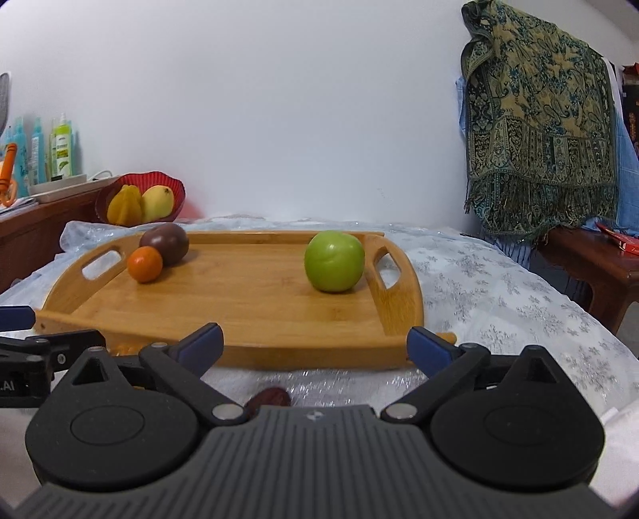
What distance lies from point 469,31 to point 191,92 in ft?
2.538

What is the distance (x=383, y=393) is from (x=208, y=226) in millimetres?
489

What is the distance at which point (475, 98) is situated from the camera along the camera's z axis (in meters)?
0.601

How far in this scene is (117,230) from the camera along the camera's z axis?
455 millimetres

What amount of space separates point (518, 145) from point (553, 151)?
6.07 inches

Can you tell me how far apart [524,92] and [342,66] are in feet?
1.530

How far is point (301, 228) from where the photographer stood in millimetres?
574

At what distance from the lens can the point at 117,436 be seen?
0.133 feet

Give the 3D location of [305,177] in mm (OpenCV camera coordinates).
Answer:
(-28, -194, 721)

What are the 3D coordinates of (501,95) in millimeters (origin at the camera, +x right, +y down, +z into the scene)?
(451, -392, 547)

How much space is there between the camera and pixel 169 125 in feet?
2.189

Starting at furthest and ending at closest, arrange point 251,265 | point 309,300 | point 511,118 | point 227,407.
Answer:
point 511,118
point 251,265
point 309,300
point 227,407

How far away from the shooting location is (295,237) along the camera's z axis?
41.9 cm

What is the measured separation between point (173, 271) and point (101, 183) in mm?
486

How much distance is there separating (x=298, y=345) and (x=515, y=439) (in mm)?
151

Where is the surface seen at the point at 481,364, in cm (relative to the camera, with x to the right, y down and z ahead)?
(5.0, 3.3, 7.7)

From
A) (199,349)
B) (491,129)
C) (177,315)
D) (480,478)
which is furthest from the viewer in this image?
(491,129)

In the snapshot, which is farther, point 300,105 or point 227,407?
point 300,105

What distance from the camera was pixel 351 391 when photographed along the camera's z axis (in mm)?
179

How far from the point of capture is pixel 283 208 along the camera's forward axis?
0.747 metres

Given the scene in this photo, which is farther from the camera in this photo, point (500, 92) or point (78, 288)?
point (500, 92)

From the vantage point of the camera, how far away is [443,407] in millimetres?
56

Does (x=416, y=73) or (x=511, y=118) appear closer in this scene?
(x=511, y=118)
